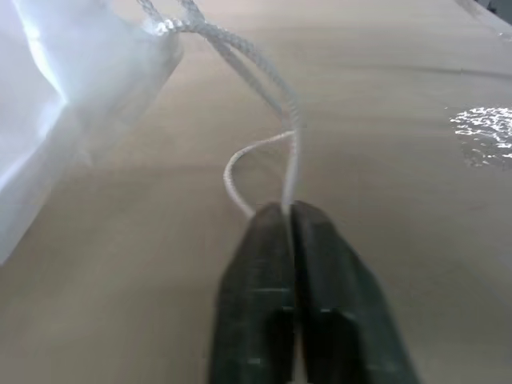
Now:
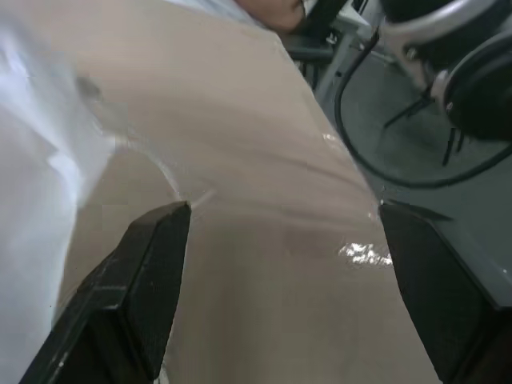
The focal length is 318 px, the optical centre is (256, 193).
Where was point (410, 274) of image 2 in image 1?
on the gripper
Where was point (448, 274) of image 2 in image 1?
on the gripper
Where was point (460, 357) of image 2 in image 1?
on the gripper
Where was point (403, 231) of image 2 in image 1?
on the gripper
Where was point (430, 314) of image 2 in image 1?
on the gripper
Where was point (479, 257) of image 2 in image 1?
on the gripper
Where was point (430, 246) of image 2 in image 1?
on the gripper
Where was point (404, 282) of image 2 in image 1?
on the gripper
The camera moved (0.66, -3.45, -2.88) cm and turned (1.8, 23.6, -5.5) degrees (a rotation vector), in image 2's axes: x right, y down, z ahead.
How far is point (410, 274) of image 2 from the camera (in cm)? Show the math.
Same point in image 1: it moves with the camera, so can't triangulate
Estimated depth ≈ 8.1 cm
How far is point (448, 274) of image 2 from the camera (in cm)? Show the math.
Same point in image 1: it moves with the camera, so can't triangulate
Estimated depth ≈ 6.6 cm
